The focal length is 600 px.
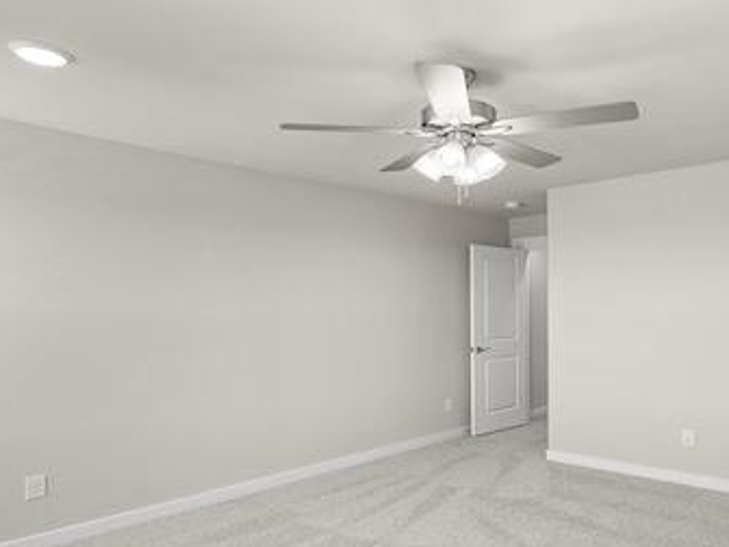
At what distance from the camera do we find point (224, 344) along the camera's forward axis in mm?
4423

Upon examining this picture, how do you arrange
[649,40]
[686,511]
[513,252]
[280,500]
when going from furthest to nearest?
1. [513,252]
2. [280,500]
3. [686,511]
4. [649,40]

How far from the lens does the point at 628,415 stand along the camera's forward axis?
440 cm

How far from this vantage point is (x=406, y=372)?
5529mm

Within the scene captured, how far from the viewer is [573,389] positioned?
4765mm

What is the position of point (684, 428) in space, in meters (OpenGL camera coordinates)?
(2.38, -1.15, -4.07)

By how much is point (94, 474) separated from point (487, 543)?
238 centimetres

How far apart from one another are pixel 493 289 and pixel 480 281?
25cm

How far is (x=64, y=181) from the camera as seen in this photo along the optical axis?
381 centimetres

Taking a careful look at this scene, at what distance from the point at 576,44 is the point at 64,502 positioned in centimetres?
366

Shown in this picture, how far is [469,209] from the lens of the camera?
6134mm

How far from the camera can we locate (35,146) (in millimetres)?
3717

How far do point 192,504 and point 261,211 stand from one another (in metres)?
2.10

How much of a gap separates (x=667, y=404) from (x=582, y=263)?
1.31 m

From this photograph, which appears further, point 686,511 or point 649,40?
point 686,511

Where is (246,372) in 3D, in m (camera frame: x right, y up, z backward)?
(-0.83, -0.73, -4.51)

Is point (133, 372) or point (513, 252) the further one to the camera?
point (513, 252)

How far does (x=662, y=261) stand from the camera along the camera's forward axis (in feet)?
14.0

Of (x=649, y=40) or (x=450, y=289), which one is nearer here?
(x=649, y=40)

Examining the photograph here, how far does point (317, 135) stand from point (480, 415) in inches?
139

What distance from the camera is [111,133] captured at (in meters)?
3.82

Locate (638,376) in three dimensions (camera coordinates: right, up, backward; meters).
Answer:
(2.15, -0.81, -4.37)

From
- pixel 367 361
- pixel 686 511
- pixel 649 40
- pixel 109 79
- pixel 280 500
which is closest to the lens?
pixel 649 40
